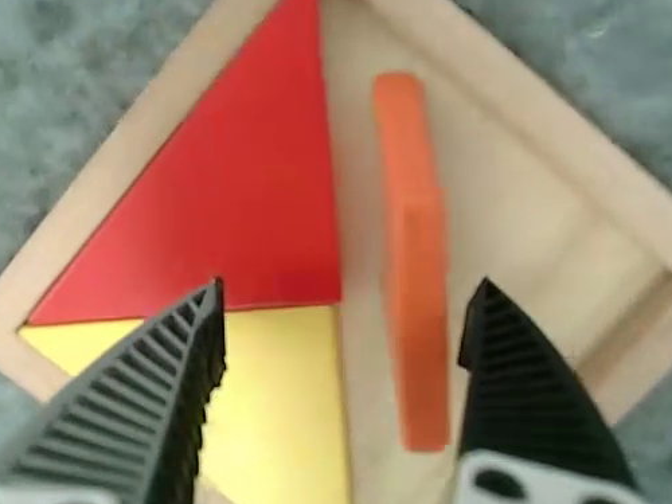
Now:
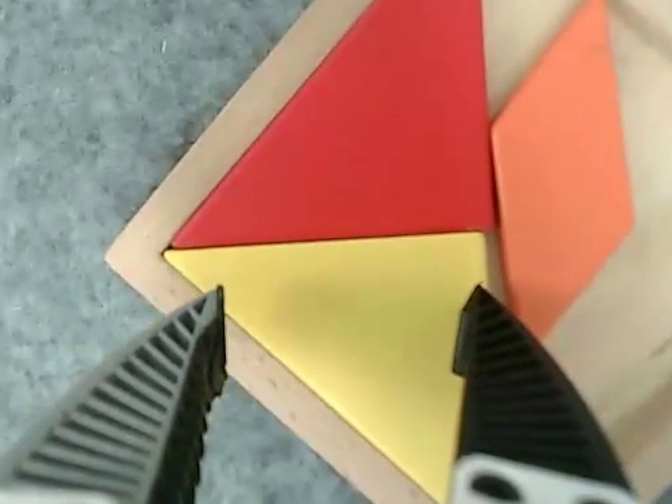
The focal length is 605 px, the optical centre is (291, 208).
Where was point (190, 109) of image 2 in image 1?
[43, 176]
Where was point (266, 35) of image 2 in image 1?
[116, 102]
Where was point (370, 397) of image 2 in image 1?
[232, 456]
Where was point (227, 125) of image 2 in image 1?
[76, 201]
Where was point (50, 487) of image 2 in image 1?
on the gripper
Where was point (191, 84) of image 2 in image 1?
[42, 150]
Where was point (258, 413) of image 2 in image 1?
hidden
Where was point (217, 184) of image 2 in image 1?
[69, 260]
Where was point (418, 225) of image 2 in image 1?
[271, 296]
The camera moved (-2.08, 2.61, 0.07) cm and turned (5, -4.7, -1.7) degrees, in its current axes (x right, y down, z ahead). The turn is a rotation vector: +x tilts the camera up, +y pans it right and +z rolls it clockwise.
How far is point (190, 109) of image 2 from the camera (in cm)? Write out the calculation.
Same point in image 1: (43, 176)
Lens distortion: small
With the camera's turn undone = (43, 176) rotated by (-5, 4.7, 1.7) degrees = (100, 223)
Shift in y = 223 − 109 = 114 px
Pixels from centre = 223 − 208 = 15 px
Depth = (focal length × move down − pixels from centre × move ahead) / shift = (605 × 2.61 − 15 × 0.07) / 114 = (1579.05 − 1.05) / 114 = 1578 / 114 = 13.8 cm
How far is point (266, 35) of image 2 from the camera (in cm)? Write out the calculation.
Same point in image 1: (116, 102)
Lens distortion: small
With the camera's turn undone = (116, 102) rotated by (-5, 4.7, 1.7) degrees = (173, 153)
Shift in y = 153 − 35 = 118 px
Pixels from centre = 153 − 208 = -55 px
Depth = (focal length × move down − pixels from centre × move ahead) / shift = (605 × 2.61 − (-55) × 0.07) / 118 = (1579.05 − (-3.85)) / 118 = 1582.9 / 118 = 13.4 cm
